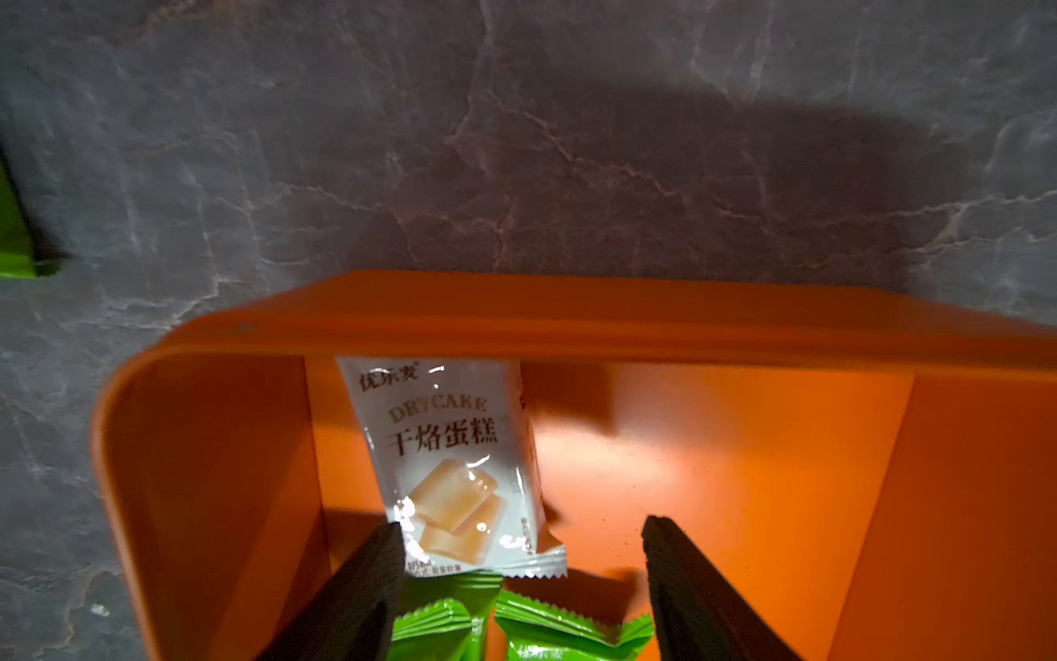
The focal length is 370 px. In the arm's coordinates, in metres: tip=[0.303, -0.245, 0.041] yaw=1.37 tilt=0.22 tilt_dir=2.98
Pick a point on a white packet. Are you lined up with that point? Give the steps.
White packet: pixel (456, 457)
Where the gripper would land: (525, 504)
Gap right in the image ≈ -0.019 m
Gap up in the image ≈ 0.015 m
Image right, in the arm's axes = (cos(yaw), sin(yaw)) = (cos(1.37), sin(1.37)) = (0.199, 0.980)
Image up, in the arm's axes = (-sin(yaw), cos(yaw)) = (-0.980, 0.199)
Move = gap right × image right + gap up × image up = -0.019 × (0.199, 0.980) + 0.015 × (-0.980, 0.199) = (-0.018, -0.016) m
Target = tip + move = (0.303, -0.245) + (-0.018, -0.016) = (0.285, -0.261) m
Distance to move = √((-0.018)² + (-0.016)²) = 0.024 m
Lined up (within 0.02 m)? 0.024 ≥ 0.02, so no
